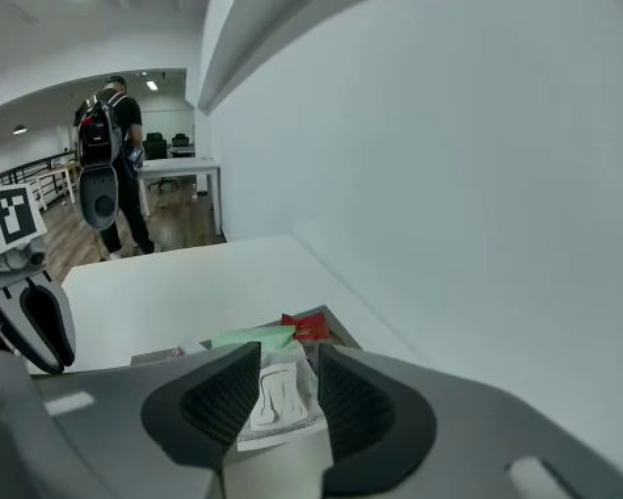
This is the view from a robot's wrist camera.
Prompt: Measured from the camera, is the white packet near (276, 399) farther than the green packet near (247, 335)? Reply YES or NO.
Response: NO.

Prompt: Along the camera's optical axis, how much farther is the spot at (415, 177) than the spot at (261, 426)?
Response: 128 mm.

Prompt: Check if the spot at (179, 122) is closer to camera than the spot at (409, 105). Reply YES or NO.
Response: NO.

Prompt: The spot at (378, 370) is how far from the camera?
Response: 74 mm.

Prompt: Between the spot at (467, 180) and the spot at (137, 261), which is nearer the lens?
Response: The spot at (467, 180).

